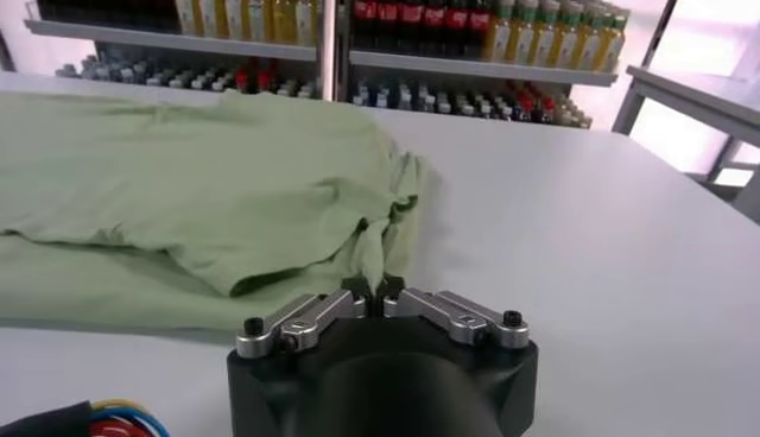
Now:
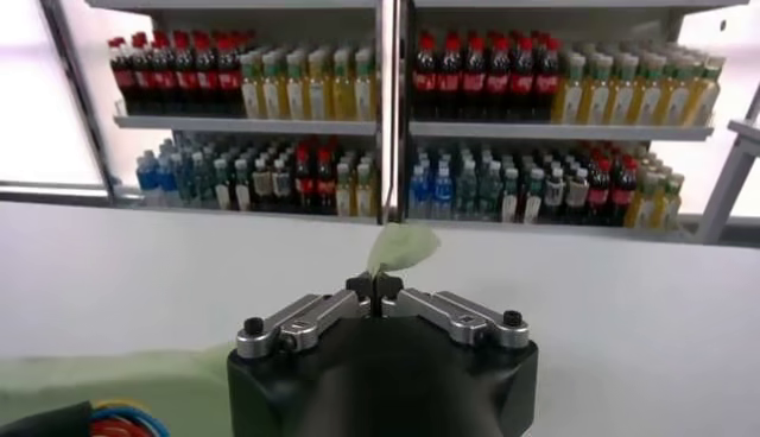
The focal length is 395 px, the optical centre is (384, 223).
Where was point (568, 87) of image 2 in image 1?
[498, 26]
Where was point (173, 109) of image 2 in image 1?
[98, 19]
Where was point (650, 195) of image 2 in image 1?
hidden
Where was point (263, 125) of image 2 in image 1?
[198, 43]
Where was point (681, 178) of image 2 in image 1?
[589, 120]
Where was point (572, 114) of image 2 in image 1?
[501, 53]
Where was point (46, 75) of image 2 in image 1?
out of view
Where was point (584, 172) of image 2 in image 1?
[509, 110]
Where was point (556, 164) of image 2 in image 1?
[485, 102]
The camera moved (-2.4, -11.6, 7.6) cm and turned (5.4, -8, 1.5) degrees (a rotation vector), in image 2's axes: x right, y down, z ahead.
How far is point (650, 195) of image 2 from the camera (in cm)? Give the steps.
Match in image 1: hidden, so can't triangulate
Estimated depth ~ 121.6 cm
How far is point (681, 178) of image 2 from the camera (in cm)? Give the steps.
Match in image 1: (589, 120)
Lens distortion: small
Corrected for the turn = (589, 120) rotated by (-5.4, 8, -1.5) degrees = (657, 145)
Disparity in y = 145 - 178 = -33 px
Pixels from centre = 145 - 223 = -78 px
Depth = (focal length * move down - pixels from centre * move ahead) / disparity = (395 * (-11.6) - (-78) * 7.6) / (-33) = (-4582 - (-592.8)) / (-33) = -3989.2 / (-33) = 120.9 cm
